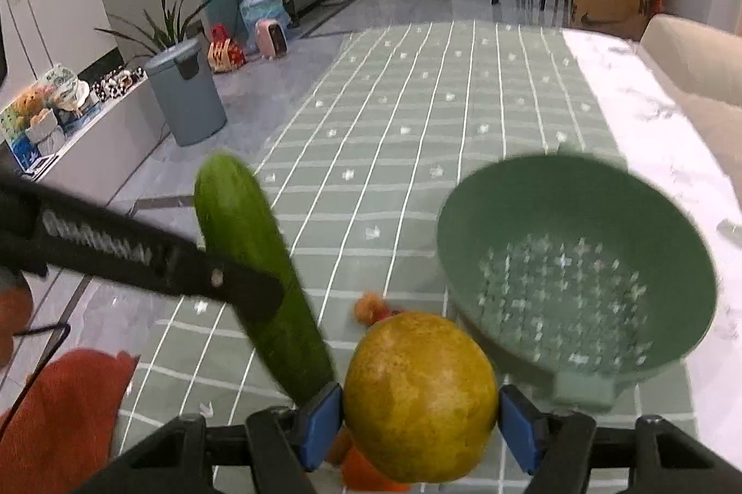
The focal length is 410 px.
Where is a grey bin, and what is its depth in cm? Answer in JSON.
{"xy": [183, 92], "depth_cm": 119.8}
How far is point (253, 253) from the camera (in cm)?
15.1
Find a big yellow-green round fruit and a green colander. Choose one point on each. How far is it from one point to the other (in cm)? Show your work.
Big yellow-green round fruit: at (421, 396), depth ≈ 11.8 cm
Green colander: at (580, 267), depth ≈ 33.2 cm
Gap across the image ≈ 14.7 cm
Depth gap = 33.2 - 11.8 = 21.4 cm
Straight-line distance = √(gap across the image² + depth gap²) = √(14.7² + 21.4²) = 26.0 cm
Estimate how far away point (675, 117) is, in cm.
49.2
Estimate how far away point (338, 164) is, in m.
0.449
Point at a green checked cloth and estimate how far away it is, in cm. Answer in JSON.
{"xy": [405, 146], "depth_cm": 46.0}
